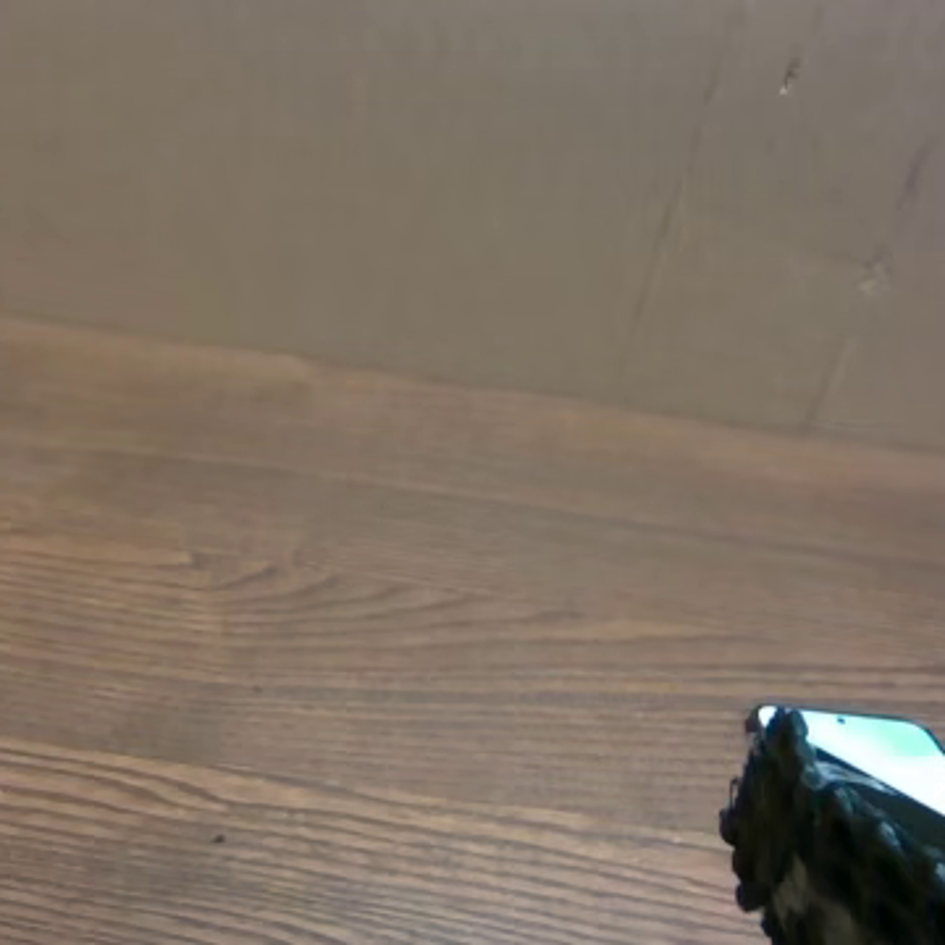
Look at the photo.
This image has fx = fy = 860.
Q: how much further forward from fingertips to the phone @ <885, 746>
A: 7.4 in
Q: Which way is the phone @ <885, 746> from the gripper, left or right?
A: right
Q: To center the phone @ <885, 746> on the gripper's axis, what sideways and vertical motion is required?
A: 8.5 in to the right, then 6.9 in down
